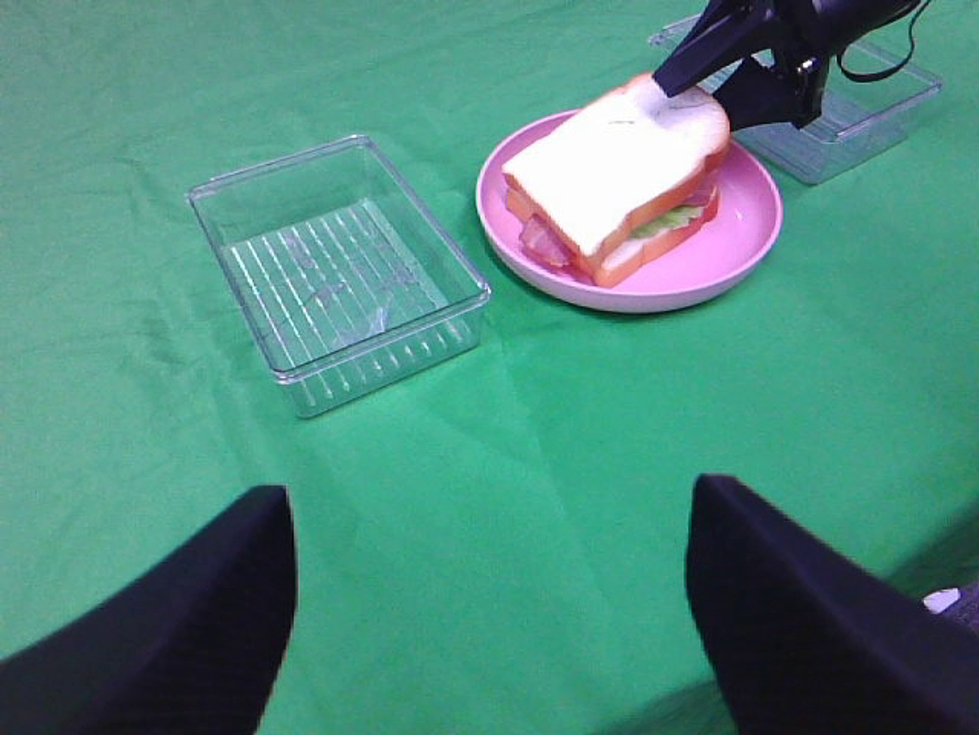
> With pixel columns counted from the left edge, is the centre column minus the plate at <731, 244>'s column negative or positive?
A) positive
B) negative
B
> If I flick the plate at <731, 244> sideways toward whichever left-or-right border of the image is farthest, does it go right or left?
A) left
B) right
A
